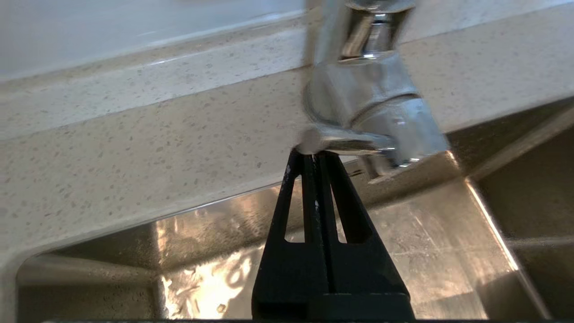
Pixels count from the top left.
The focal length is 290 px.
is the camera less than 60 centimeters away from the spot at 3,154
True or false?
True
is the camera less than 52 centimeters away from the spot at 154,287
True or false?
True
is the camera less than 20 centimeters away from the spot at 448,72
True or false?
False
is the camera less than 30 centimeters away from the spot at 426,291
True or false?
False
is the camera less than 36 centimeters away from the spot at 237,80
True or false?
True
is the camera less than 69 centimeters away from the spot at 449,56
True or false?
True
